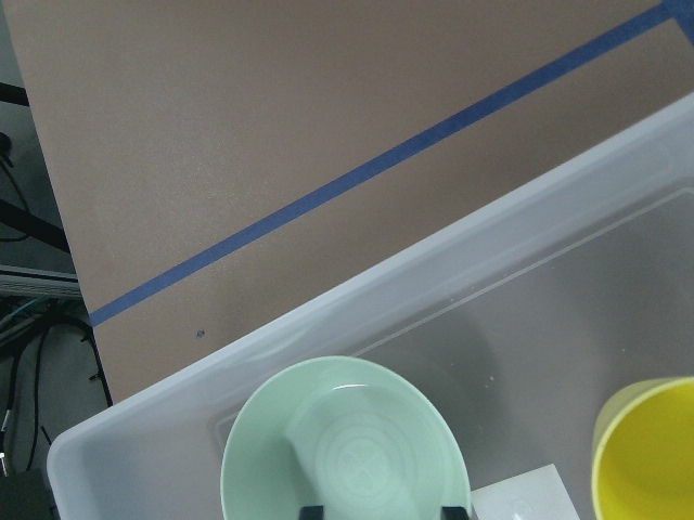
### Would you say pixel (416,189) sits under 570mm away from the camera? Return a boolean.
True

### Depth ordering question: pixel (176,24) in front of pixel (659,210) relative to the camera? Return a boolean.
False

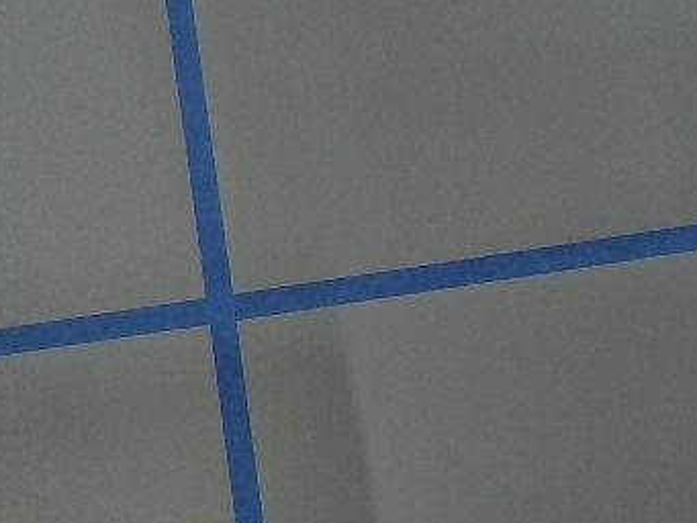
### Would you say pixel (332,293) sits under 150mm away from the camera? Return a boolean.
False

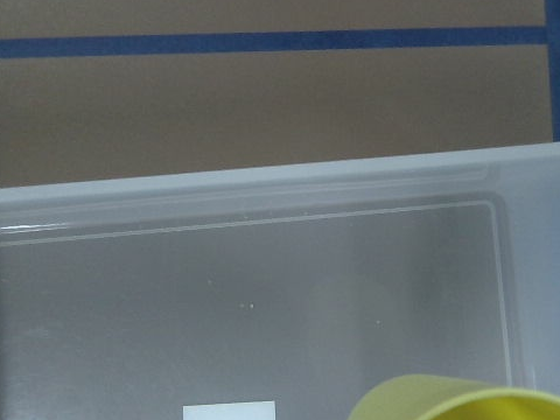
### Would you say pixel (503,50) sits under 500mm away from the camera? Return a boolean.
True

